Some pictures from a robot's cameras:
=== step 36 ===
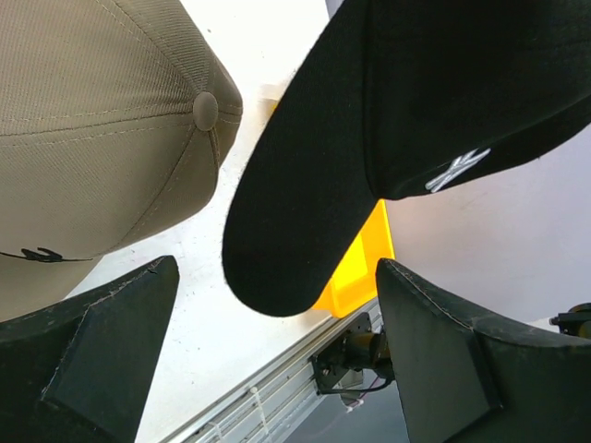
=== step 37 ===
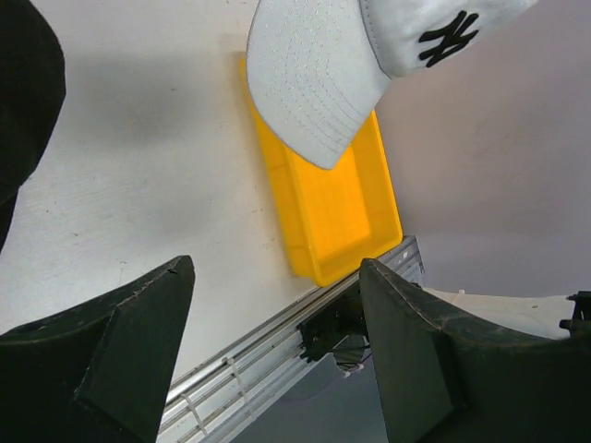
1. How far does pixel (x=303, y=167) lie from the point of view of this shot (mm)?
609 mm
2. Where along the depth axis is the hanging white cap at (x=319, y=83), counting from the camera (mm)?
230 mm
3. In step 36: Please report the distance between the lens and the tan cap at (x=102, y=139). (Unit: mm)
136 mm
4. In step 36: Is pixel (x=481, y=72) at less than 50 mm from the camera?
No
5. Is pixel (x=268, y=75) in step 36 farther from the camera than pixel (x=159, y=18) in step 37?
Yes
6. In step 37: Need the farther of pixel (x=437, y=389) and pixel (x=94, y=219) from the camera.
Pixel (x=94, y=219)
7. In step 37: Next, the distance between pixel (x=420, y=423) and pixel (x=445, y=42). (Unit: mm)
218 mm
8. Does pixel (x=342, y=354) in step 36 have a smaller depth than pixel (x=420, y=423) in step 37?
No
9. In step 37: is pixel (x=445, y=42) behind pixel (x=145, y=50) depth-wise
No
